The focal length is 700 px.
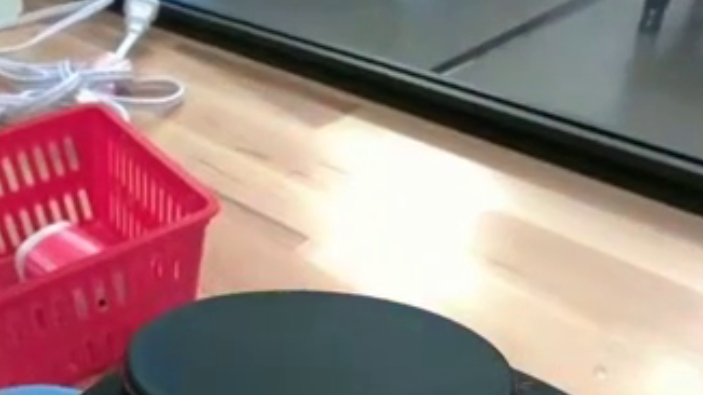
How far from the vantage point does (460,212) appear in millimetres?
349

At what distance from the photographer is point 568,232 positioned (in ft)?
1.121

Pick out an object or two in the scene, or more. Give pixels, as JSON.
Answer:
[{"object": "black-capped clear cylinder", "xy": [315, 391]}]

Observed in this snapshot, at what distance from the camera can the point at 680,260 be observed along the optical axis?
1.078 feet

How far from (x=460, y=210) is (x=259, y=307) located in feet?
0.837

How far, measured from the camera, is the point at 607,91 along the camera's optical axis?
2.392 meters

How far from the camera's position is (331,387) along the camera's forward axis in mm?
83

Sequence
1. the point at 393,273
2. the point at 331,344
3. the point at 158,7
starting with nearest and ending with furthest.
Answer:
the point at 331,344 → the point at 393,273 → the point at 158,7

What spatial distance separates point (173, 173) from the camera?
25.4 centimetres

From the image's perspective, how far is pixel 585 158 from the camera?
0.378 meters

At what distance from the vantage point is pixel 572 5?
119.22 inches

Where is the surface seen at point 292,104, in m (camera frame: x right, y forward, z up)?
(-0.038, 0.433, 0.056)

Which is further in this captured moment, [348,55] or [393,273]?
[348,55]

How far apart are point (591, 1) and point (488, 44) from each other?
66.7cm

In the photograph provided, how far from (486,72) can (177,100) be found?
217.2 centimetres

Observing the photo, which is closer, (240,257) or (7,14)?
(240,257)

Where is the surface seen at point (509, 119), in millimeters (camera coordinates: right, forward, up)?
(82, 393, 40)

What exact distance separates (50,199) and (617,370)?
24.4 centimetres
